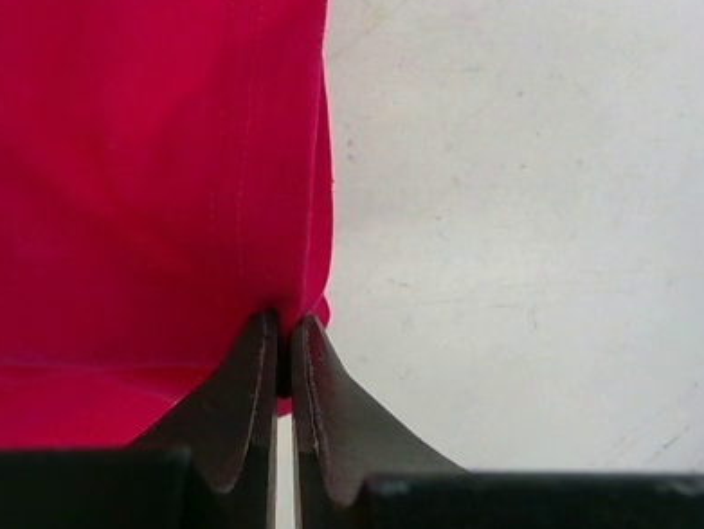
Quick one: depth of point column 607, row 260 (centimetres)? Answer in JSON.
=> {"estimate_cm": 31.2}
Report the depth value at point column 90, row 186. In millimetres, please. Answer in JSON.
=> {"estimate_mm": 178}
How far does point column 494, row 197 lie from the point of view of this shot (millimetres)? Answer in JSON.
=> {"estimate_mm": 265}
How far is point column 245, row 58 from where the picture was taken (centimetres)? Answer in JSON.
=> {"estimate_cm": 17.6}
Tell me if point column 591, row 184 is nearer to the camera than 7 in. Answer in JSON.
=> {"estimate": false}
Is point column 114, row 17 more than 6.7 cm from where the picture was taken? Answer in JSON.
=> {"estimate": true}
